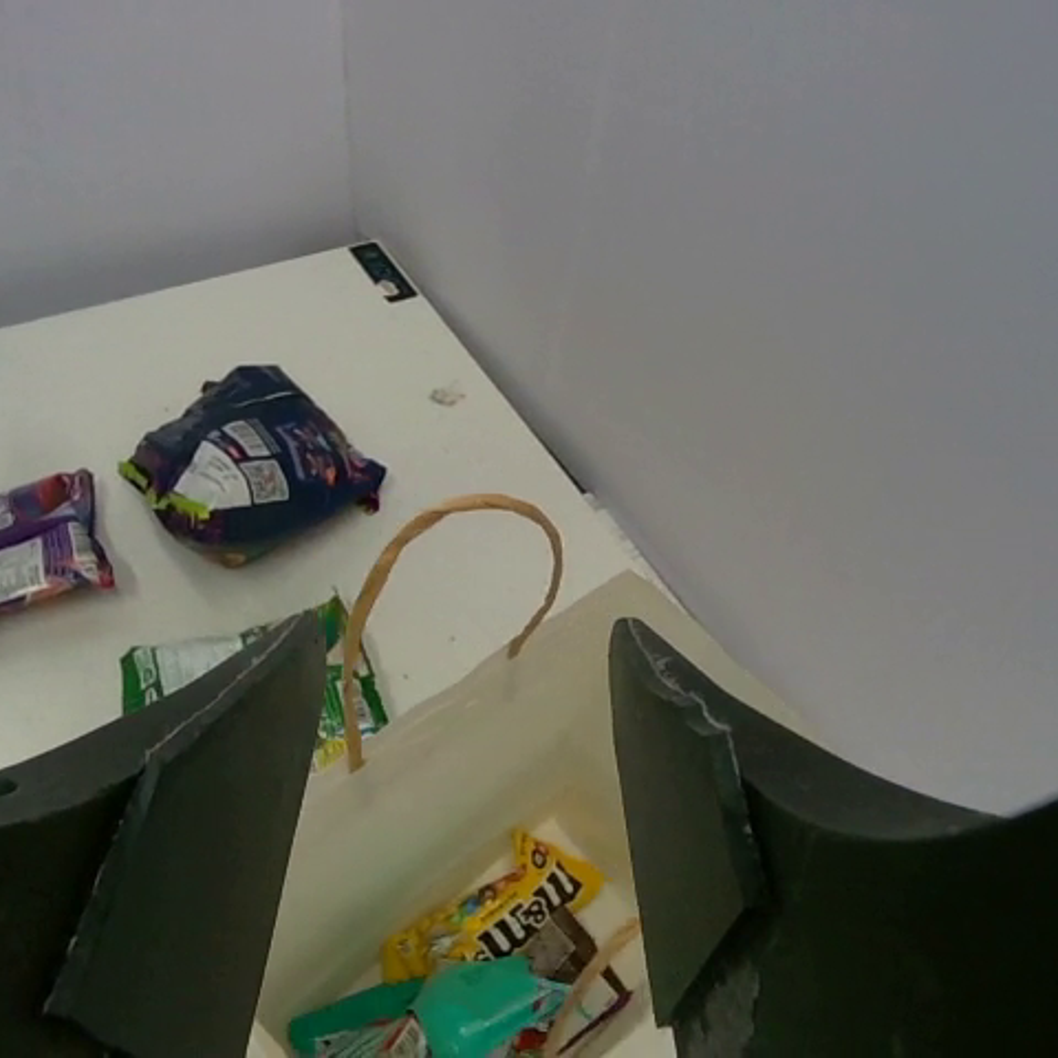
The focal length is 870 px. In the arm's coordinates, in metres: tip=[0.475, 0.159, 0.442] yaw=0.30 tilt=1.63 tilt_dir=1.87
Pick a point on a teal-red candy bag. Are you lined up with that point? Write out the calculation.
Teal-red candy bag: at (459, 1017)
Where the gripper would land if lowered straight down: below the picture
Offset right in the picture ≈ 0.019 m
Offset up in the picture ≈ 0.017 m
Picture right, in the arm's axes = (cos(yaw), sin(yaw)) = (cos(0.30), sin(0.30)) = (0.955, 0.296)
Picture up, in the arm's axes = (-sin(yaw), cos(yaw)) = (-0.296, 0.955)
Move = offset right * picture right + offset up * picture up = 0.019 * (0.955, 0.296) + 0.017 * (-0.296, 0.955) = (0.013, 0.022) m
Target = tip + move = (0.475, 0.159) + (0.013, 0.022) = (0.488, 0.181) m
Distance to move = sqrt(0.013^2 + 0.022^2) = 0.026 m
Lined up (within 0.02 m)? 0.026 >= 0.02, so no
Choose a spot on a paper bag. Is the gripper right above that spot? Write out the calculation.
Paper bag: at (459, 763)
Where the gripper would land if lowered straight down: below the picture
Offset right in the picture ≈ 0.011 m
Offset up in the picture ≈ 0.098 m
Picture right, in the arm's axes = (cos(yaw), sin(yaw)) = (cos(0.30), sin(0.30)) = (0.955, 0.296)
Picture up, in the arm's axes = (-sin(yaw), cos(yaw)) = (-0.296, 0.955)
Move = offset right * picture right + offset up * picture up = 0.011 * (0.955, 0.296) + 0.098 * (-0.296, 0.955) = (-0.019, 0.097) m
Target = tip + move = (0.475, 0.159) + (-0.019, 0.097) = (0.456, 0.256) m
Distance to move = sqrt((-0.019)^2 + 0.097^2) = 0.099 m
Lined up (within 0.02 m)? 0.099 >= 0.02, so no
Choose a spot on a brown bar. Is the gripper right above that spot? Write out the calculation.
Brown bar: at (563, 948)
Where the gripper would land if lowered straight down: below the picture
Offset right in the picture ≈ 0.081 m
Offset up in the picture ≈ 0.071 m
Picture right, in the arm's axes = (cos(yaw), sin(yaw)) = (cos(0.30), sin(0.30)) = (0.955, 0.296)
Picture up, in the arm's axes = (-sin(yaw), cos(yaw)) = (-0.296, 0.955)
Move = offset right * picture right + offset up * picture up = 0.081 * (0.955, 0.296) + 0.071 * (-0.296, 0.955) = (0.056, 0.092) m
Target = tip + move = (0.475, 0.159) + (0.056, 0.092) = (0.531, 0.251) m
Distance to move = sqrt(0.056^2 + 0.092^2) = 0.108 m
Lined up (within 0.02 m)? 0.108 >= 0.02, so no
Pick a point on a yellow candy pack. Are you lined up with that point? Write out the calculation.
Yellow candy pack: at (501, 898)
Where the gripper would land if lowered straight down: below the picture
Offset right in the picture ≈ 0.045 m
Offset up in the picture ≈ 0.097 m
Picture right, in the arm's axes = (cos(yaw), sin(yaw)) = (cos(0.30), sin(0.30)) = (0.955, 0.296)
Picture up, in the arm's axes = (-sin(yaw), cos(yaw)) = (-0.296, 0.955)
Move = offset right * picture right + offset up * picture up = 0.045 * (0.955, 0.296) + 0.097 * (-0.296, 0.955) = (0.014, 0.106) m
Target = tip + move = (0.475, 0.159) + (0.014, 0.106) = (0.489, 0.265) m
Distance to move = sqrt(0.014^2 + 0.106^2) = 0.107 m
Lined up (within 0.02 m)? 0.107 >= 0.02, so no
